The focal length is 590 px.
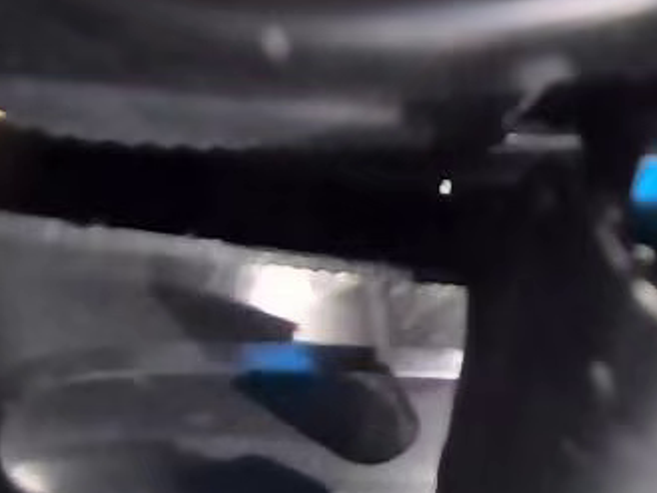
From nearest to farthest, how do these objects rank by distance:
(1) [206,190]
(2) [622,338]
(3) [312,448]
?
(2) [622,338], (1) [206,190], (3) [312,448]

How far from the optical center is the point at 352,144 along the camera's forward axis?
58mm

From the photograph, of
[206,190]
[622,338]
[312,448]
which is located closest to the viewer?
[622,338]

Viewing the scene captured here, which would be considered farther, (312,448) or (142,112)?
(312,448)

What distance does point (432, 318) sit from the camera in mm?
97

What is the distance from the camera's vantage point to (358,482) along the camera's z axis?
0.111 meters

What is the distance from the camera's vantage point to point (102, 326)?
9.2cm

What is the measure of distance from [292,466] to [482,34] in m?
0.085

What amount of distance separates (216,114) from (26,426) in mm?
70

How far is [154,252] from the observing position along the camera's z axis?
8.8 centimetres

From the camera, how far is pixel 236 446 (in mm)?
105

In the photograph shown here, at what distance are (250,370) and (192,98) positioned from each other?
0.056m

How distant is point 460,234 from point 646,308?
0.031 m

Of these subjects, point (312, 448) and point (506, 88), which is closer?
point (506, 88)

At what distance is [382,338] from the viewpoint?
10.0cm

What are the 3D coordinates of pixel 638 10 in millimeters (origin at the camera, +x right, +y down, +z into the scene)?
(23, -18, 45)

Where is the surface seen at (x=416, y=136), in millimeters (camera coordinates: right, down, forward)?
(8, -10, 55)

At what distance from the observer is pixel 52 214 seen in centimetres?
8.4

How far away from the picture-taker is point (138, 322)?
9.3cm

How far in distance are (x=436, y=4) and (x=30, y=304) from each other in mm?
72

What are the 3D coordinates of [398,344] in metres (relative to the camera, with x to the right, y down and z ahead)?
(0.012, 0.017, 0.100)

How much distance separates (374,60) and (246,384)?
0.066 m

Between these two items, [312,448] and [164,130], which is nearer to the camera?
[164,130]
